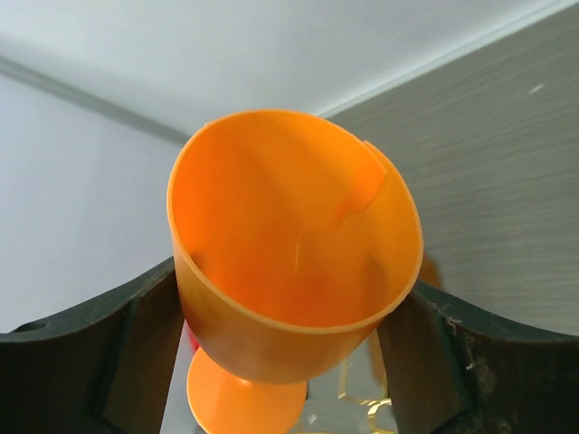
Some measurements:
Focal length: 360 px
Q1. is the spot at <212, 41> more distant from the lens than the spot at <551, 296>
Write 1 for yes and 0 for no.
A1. 1

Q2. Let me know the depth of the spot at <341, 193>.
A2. Around 138 mm

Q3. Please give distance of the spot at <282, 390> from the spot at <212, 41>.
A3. Around 604 mm

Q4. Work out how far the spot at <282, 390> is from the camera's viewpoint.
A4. Around 215 mm

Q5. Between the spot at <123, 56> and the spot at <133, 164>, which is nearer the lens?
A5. The spot at <123, 56>

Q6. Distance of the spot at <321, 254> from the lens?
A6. Around 153 mm

